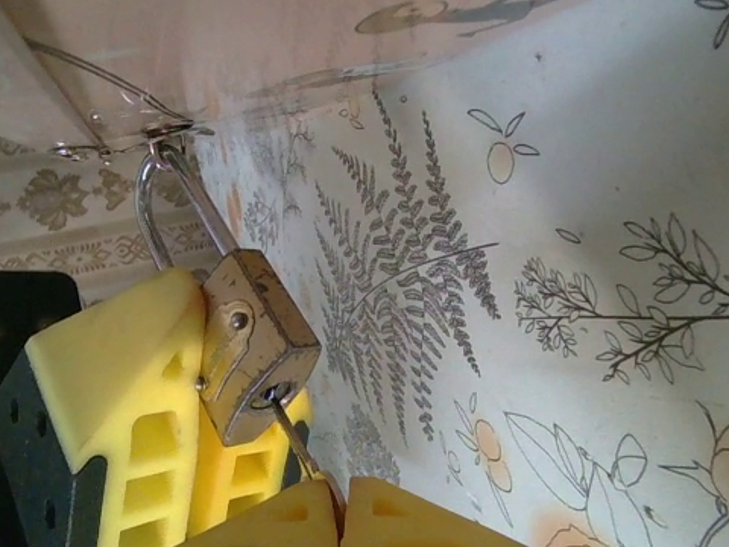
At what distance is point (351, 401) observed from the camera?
248mm

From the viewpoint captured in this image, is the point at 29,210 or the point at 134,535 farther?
the point at 29,210

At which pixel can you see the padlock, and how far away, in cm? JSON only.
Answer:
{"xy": [252, 342], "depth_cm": 10.6}

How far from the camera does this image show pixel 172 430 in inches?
4.59

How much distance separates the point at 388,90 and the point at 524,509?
0.343 feet

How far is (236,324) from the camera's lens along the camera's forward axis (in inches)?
4.29

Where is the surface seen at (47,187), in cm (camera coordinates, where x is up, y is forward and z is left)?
(9.4, 62.7, 34.5)

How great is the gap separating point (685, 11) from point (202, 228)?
2.092 feet

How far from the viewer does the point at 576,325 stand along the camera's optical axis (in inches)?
4.04

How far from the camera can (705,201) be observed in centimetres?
7.5

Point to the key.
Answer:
[296, 448]

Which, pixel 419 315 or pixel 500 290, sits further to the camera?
pixel 419 315

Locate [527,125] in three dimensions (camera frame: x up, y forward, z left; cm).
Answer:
(2.5, 10.4, -2.8)

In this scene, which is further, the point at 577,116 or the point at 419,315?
the point at 419,315

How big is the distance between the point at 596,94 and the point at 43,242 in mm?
653

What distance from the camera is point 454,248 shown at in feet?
0.450

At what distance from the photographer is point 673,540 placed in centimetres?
9.2

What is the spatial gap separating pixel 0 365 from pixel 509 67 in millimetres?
161

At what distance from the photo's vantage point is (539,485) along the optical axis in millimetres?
124
